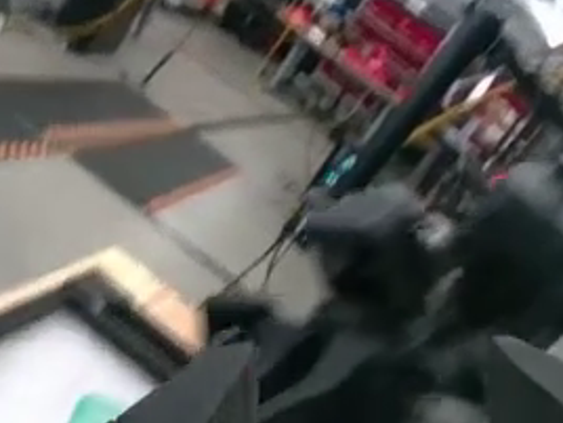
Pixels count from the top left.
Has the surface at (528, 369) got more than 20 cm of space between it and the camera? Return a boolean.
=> False
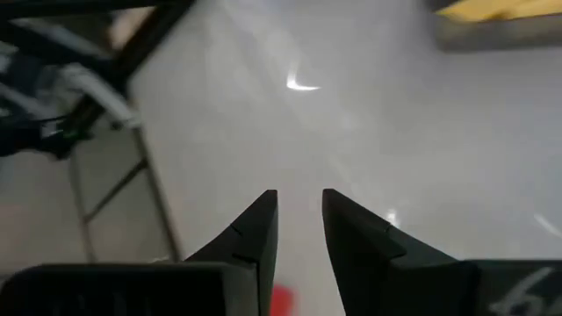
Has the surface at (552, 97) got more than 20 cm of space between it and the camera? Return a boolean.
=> True
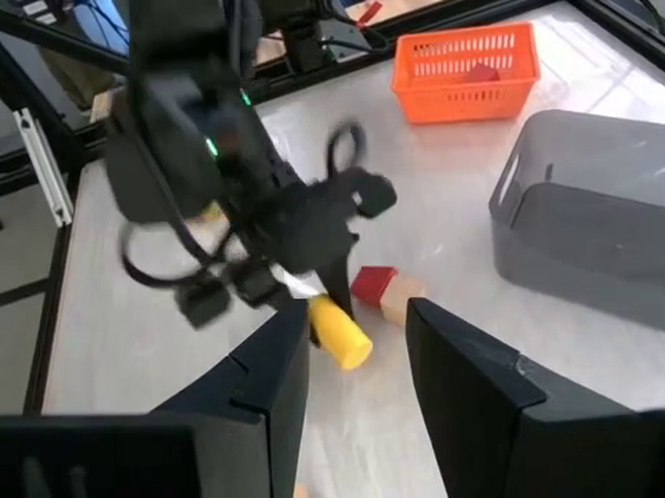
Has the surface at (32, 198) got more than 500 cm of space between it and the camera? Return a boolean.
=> False
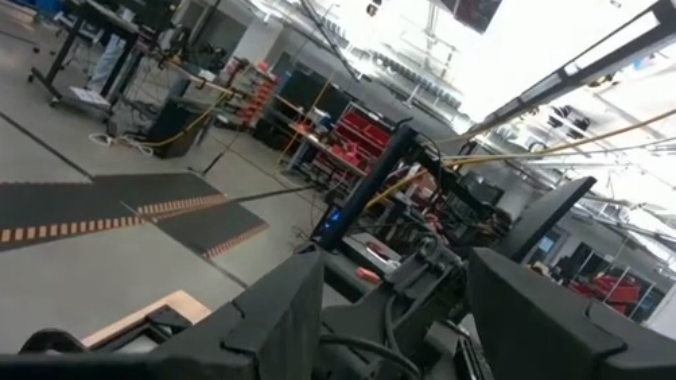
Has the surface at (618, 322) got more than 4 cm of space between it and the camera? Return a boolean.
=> True
